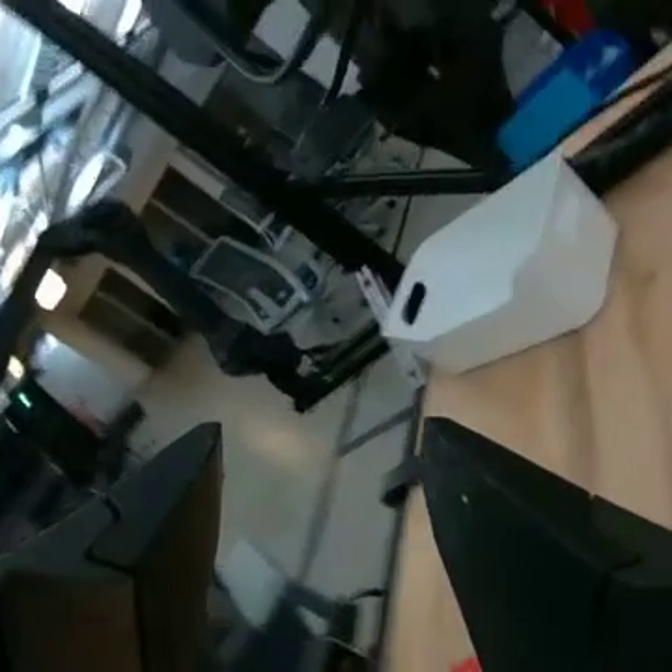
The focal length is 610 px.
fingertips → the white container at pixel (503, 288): 0.43 m.
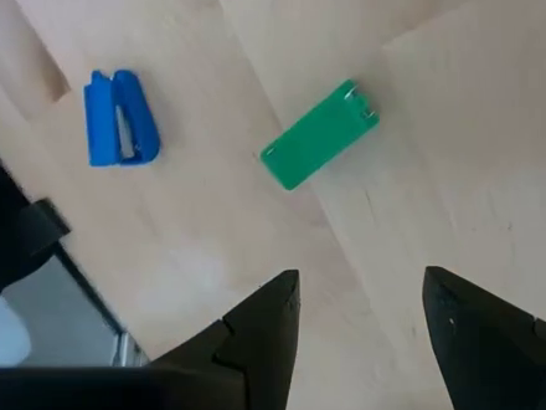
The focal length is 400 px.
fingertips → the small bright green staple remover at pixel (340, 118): 0.05 m.
